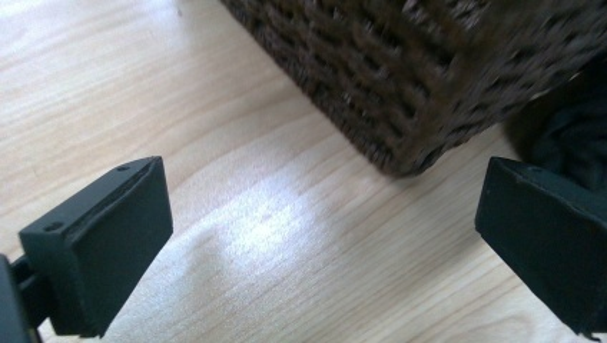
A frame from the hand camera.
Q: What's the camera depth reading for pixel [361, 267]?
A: Around 117 mm
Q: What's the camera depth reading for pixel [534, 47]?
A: Around 83 mm
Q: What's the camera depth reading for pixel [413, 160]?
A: Around 114 mm
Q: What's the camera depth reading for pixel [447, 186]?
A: Around 132 mm
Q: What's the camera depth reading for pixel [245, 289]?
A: Around 112 mm
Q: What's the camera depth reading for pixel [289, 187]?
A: Around 129 mm
